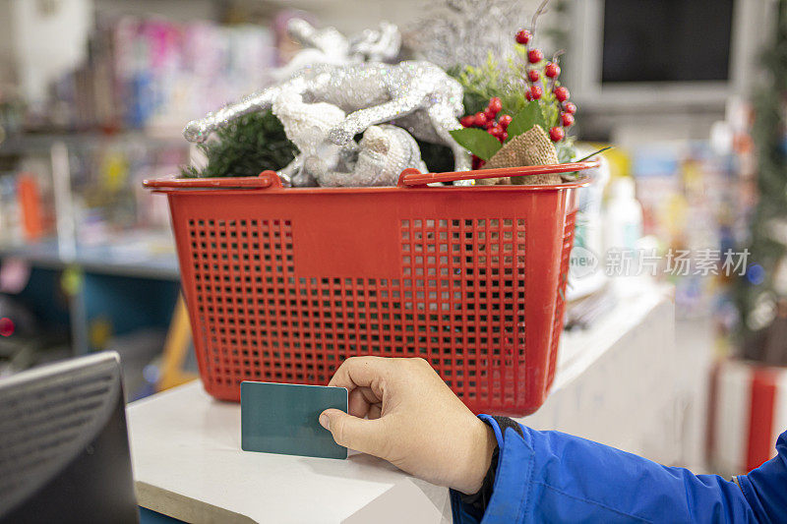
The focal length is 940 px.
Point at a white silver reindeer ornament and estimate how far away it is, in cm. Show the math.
Position in the image: (365, 102)
Edge pixels: (190, 122), (461, 102)
Apparent size = √((461 - 190)² + (122 - 102)²) = 272 px
True size ≈ 26.9 cm
Distance from the camera = focal length · true size / apparent size = 940 · 26.9 / 272 = 93.0 cm
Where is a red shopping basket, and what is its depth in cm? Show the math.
Position in the image: (377, 280)
Edge pixels: (180, 268), (562, 284)
Apparent size = √((562 - 180)² + (284 - 268)²) = 382 px
True size ≈ 36.5 cm
Distance from the camera = focal length · true size / apparent size = 940 · 36.5 / 382 = 89.8 cm
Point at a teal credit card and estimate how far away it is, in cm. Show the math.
Position in the image: (289, 419)
Edge pixels: (240, 413), (345, 411)
Apparent size = √((345 - 240)² + (413 - 411)²) = 105 px
True size ≈ 9.6 cm
Distance from the camera = focal length · true size / apparent size = 940 · 9.6 / 105 = 85.9 cm
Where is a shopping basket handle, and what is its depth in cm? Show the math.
Position in the image: (499, 172)
Edge pixels: (400, 180), (597, 164)
Apparent size = √((597 - 400)² + (180 - 164)²) = 198 px
True size ≈ 17.5 cm
Distance from the camera = focal length · true size / apparent size = 940 · 17.5 / 198 = 83.1 cm
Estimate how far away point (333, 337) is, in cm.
92.1
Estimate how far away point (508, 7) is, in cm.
104.2
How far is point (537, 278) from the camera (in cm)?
86.4
